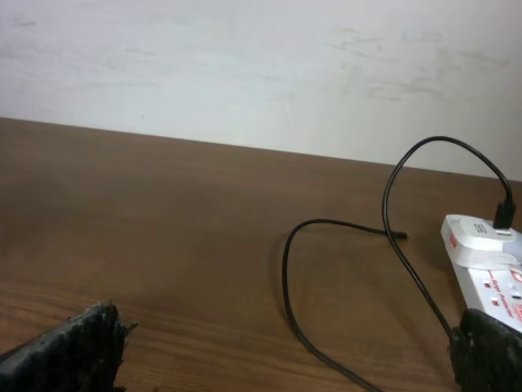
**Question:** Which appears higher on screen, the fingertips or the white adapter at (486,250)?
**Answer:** In the picture, the white adapter at (486,250) appears higher than the fingertips.

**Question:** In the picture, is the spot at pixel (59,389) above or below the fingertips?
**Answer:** In the picture, the spot at pixel (59,389) is below the fingertips.

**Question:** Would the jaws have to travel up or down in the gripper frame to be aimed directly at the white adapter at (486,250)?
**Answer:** You'd move down.

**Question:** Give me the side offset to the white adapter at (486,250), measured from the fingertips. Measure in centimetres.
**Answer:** Something like 18.6 cm to the right.

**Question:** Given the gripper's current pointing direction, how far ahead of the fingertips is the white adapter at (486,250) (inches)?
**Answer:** The white adapter at (486,250): 8.4 in.

